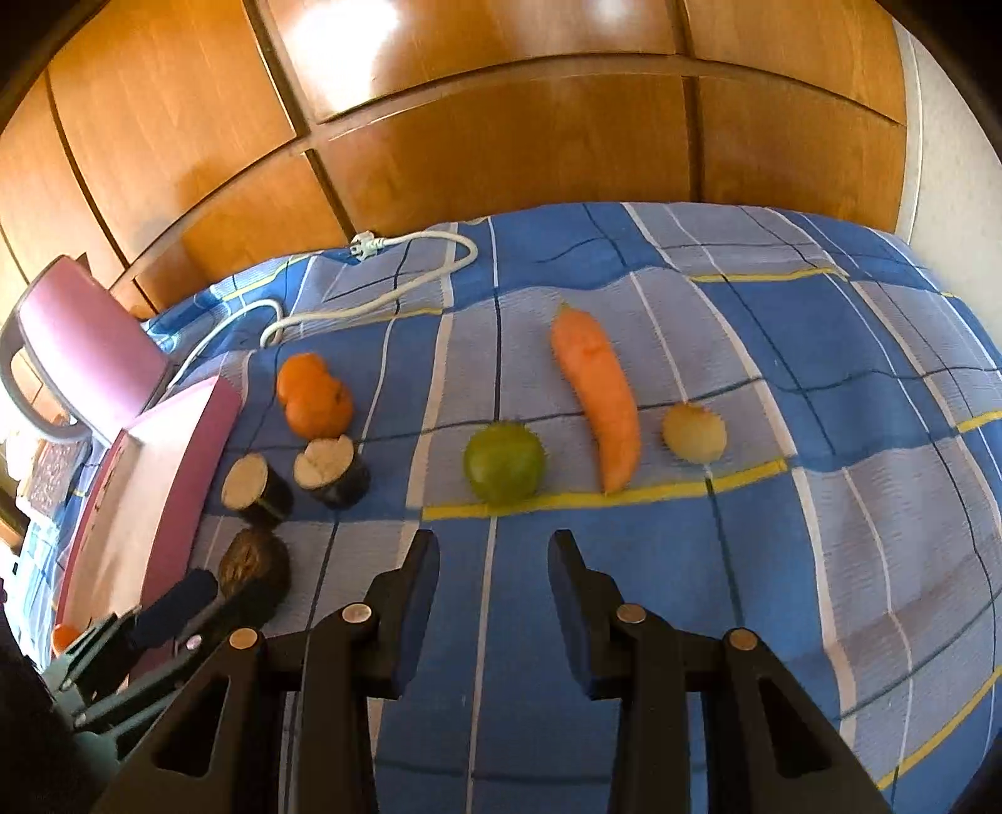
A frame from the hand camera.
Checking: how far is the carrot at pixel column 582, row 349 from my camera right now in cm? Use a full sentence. The carrot at pixel column 582, row 349 has a depth from the camera of 17.6 cm.
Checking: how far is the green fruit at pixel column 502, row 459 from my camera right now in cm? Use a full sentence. The green fruit at pixel column 502, row 459 has a depth from the camera of 14.8 cm.
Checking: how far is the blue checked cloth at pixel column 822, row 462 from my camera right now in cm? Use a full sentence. The blue checked cloth at pixel column 822, row 462 has a depth from the camera of 12.9 cm.
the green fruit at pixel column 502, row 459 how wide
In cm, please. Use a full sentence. The physical width of the green fruit at pixel column 502, row 459 comes out to 3.2 cm.
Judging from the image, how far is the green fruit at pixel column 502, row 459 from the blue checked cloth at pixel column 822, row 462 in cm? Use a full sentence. The real-world distance between the green fruit at pixel column 502, row 459 and the blue checked cloth at pixel column 822, row 462 is approximately 15.0 cm.
